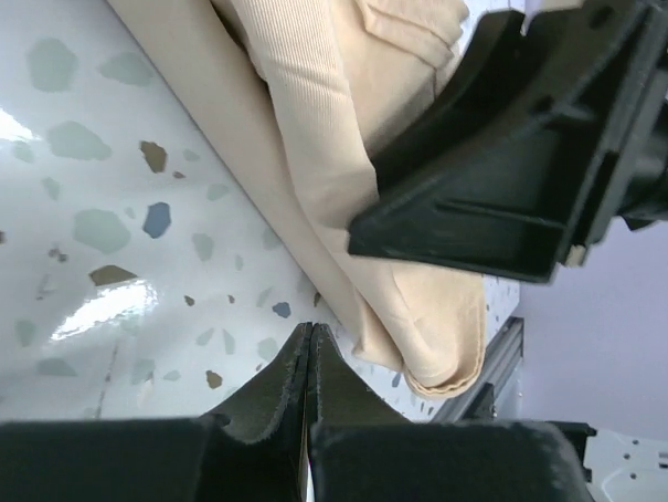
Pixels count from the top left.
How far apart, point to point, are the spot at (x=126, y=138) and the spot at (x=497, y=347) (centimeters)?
61.2 cm

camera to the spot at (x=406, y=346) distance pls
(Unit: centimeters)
21.3 cm

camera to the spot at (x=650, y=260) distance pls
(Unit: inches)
24.7 in

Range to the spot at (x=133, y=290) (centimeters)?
17.6 cm

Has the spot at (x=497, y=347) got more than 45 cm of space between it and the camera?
yes

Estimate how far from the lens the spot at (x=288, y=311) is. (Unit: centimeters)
25.5 cm

